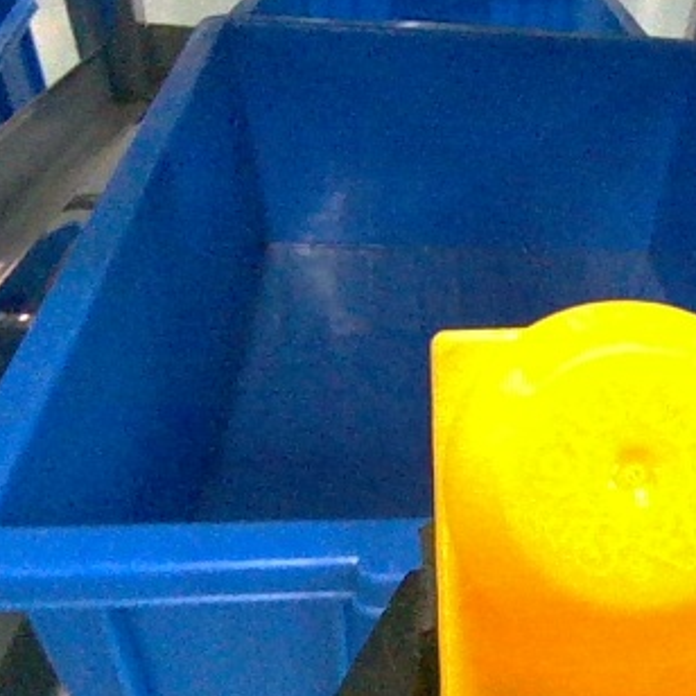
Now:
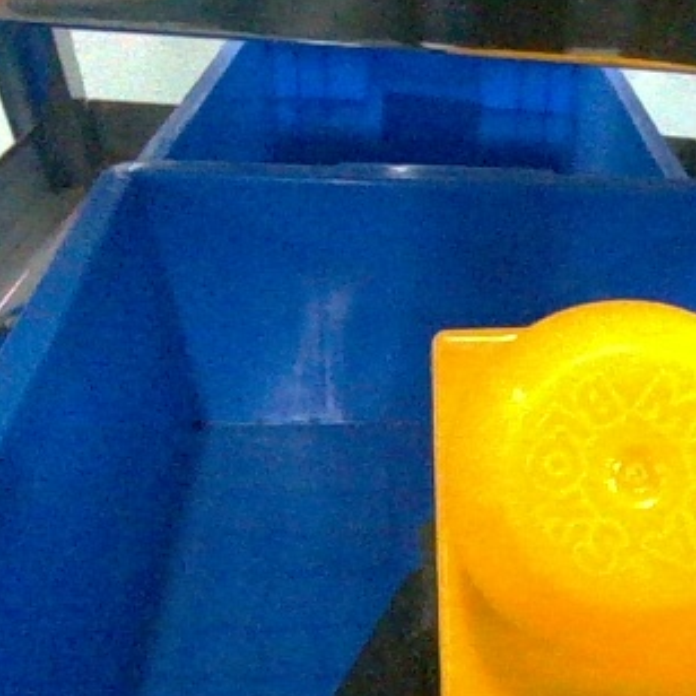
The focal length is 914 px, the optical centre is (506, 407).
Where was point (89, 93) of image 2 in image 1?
[148, 18]
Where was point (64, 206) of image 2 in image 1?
[128, 113]
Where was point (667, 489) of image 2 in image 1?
moved
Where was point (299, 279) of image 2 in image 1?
[346, 118]
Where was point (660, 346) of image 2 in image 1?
moved
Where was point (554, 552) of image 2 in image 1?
moved
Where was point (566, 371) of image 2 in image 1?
moved
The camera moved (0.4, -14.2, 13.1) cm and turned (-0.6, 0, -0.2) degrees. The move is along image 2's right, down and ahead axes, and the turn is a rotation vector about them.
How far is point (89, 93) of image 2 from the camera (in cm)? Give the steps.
Match in image 1: (148, 18)
Lens distortion: small
Corrected for the turn = (148, 18) rotated by (0.6, 0, 0.2) degrees = (148, 5)
Shift in y = 5 - 93 = -88 px
Pixels from centre = 5 - 407 = -402 px
Depth = (focal length · move down - pixels from centre · move ahead) / shift = (914 · (-14.2) - (-402) · 13.1) / (-88) = (-12978.8 - (-5266.2)) / (-88) = -7712.6 / (-88) = 87.6 cm
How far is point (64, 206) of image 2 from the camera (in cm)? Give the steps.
Match in image 1: (128, 113)
Lens distortion: small
Corrected for the turn = (128, 113) rotated by (0.6, 0, 0.2) degrees = (128, 101)
Shift in y = 101 - 206 = -105 px
Pixels from centre = 101 - 407 = -306 px
Depth = (focal length · move down - pixels from centre · move ahead) / shift = (914 · (-14.2) - (-306) · 13.1) / (-105) = (-12978.8 - (-4008.6)) / (-105) = -8970.2 / (-105) = 85.4 cm
